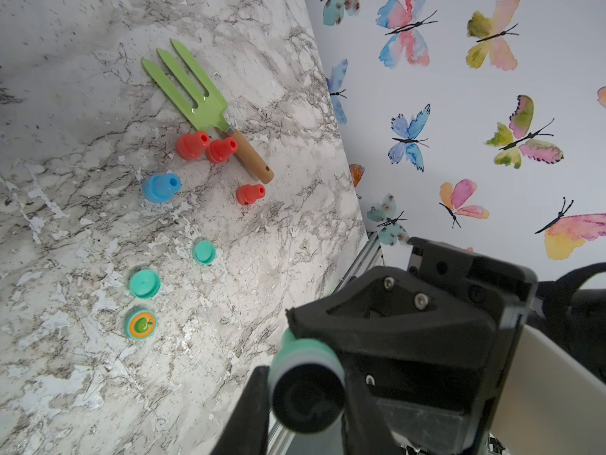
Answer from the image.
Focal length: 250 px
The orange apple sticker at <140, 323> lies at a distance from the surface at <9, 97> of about 20 cm.
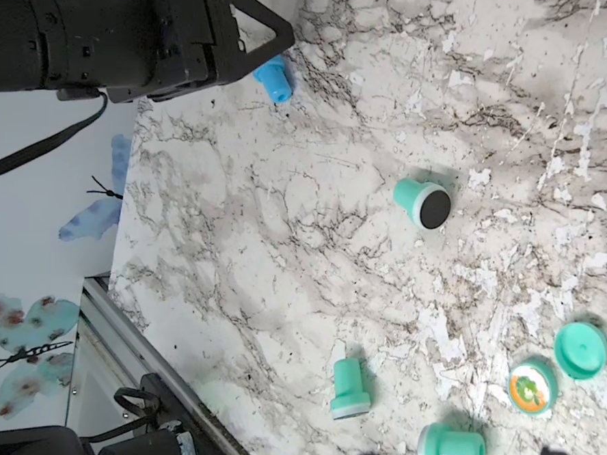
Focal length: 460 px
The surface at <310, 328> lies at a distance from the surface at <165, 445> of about 19 cm.
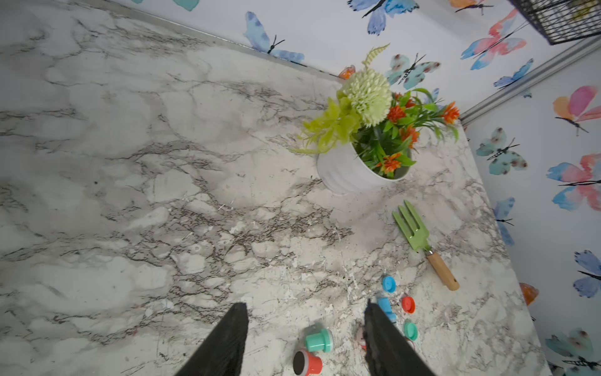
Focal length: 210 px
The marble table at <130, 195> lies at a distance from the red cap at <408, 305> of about 47 cm.
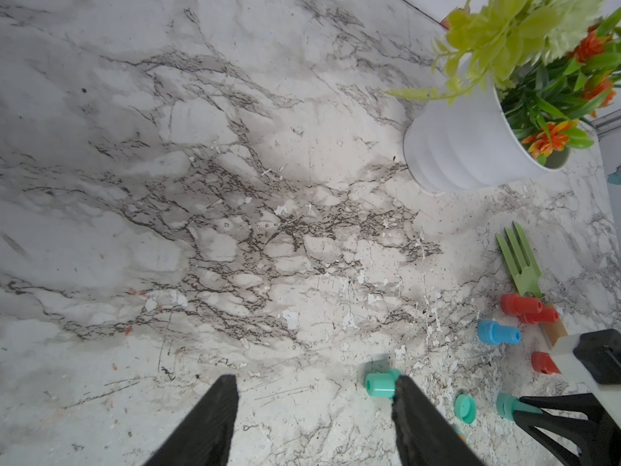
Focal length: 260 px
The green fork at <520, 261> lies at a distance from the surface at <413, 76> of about 29 cm.
